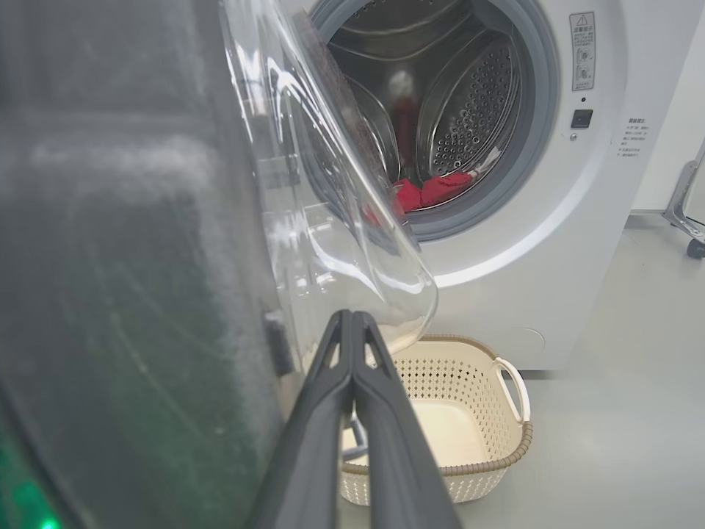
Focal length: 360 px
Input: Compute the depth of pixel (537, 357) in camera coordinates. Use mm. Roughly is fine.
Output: 609 millimeters
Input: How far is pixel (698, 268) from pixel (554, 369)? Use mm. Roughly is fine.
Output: 749 millimeters
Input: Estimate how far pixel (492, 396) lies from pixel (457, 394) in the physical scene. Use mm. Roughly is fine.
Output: 78 millimeters
